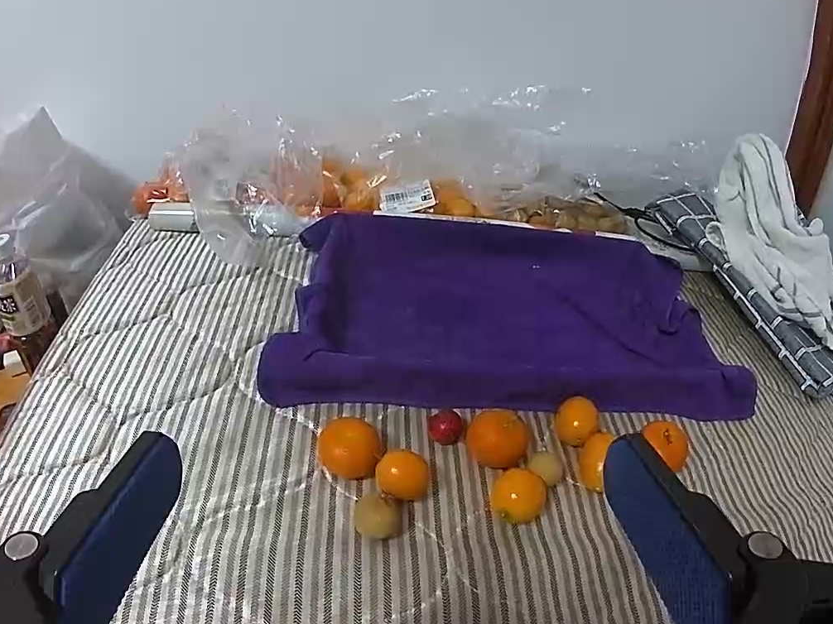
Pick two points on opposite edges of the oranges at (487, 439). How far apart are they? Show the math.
Physical span ≈ 4.2 cm
Endpoints: (465, 439), (530, 439)
Apparent span = 530 − 465 = 65 px
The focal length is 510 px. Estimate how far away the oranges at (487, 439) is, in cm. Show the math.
Distance from the camera = focal length × physical span ÷ apparent span = 510 × 4.2 ÷ 65 = 33.0 cm
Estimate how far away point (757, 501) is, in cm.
28.4
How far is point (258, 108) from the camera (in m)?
0.543
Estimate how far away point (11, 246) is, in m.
0.437
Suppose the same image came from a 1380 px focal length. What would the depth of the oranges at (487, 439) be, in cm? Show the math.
Distance from the camera = focal length × physical span ÷ apparent span = 1380 × 4.2 ÷ 65 = 89.2 cm
